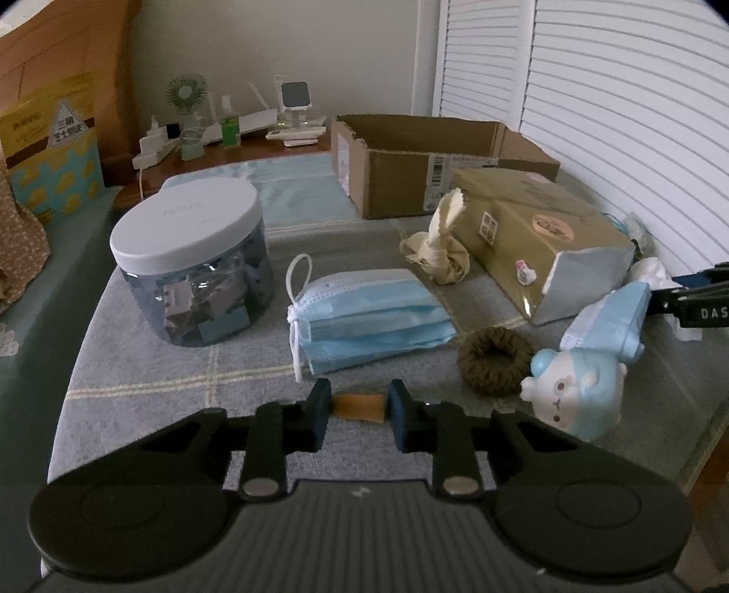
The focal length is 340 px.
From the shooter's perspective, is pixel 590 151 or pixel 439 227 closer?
pixel 439 227

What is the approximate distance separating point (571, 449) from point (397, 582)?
5.8 cm

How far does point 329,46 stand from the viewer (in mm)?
743

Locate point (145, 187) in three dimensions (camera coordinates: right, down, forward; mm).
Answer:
(-428, -236, 546)

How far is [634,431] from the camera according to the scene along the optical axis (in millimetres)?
141

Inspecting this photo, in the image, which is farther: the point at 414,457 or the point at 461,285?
the point at 461,285

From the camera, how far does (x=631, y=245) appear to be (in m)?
0.185

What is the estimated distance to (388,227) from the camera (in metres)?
0.296

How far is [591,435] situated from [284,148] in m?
0.740

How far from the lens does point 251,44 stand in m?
0.685

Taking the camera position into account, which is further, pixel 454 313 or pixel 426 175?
pixel 426 175

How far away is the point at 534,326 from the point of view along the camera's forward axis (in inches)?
7.99

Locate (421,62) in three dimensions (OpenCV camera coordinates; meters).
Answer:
(0.180, -0.722, 0.805)

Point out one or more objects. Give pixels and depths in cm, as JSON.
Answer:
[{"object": "white-lidded jar", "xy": [191, 255], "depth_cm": 15.3}, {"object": "beige knotted cloth", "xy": [439, 248], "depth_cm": 21.5}, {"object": "blue-capped plush toy", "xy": [576, 392], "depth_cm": 12.3}, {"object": "brown scrunchie", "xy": [494, 354], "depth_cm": 18.1}]

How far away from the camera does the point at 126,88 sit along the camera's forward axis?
558mm

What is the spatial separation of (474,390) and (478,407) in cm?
1.0

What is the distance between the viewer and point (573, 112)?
377 mm

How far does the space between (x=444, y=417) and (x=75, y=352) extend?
0.583m
